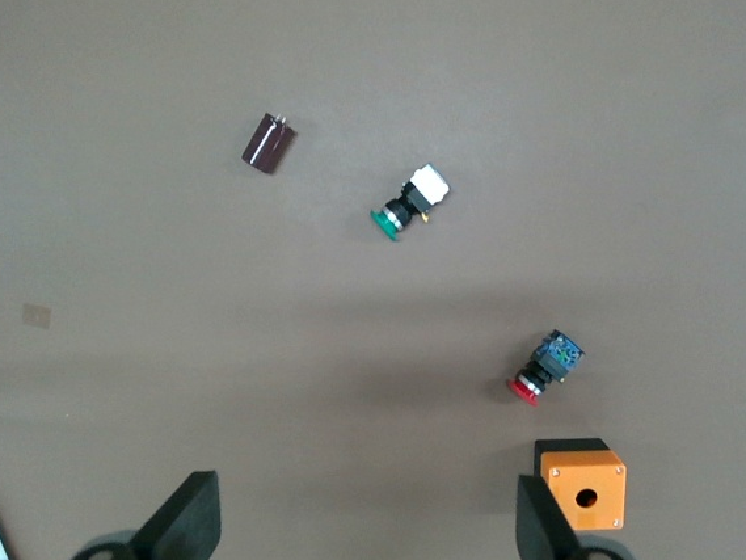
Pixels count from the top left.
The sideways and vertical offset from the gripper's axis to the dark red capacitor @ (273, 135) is 114 millimeters left and 181 millimeters up.
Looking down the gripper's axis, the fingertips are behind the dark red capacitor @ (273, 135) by 350 millimeters.
